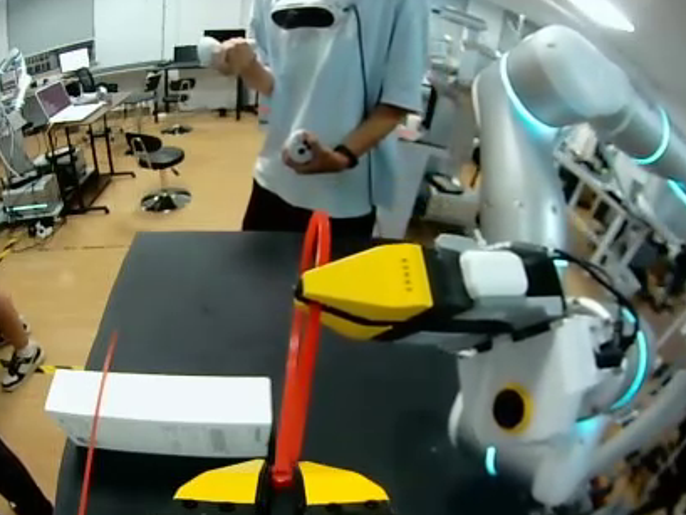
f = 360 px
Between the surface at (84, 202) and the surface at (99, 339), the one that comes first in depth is the surface at (99, 339).
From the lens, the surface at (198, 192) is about 2522 millimeters away.
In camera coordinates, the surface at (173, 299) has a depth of 601 millimeters.
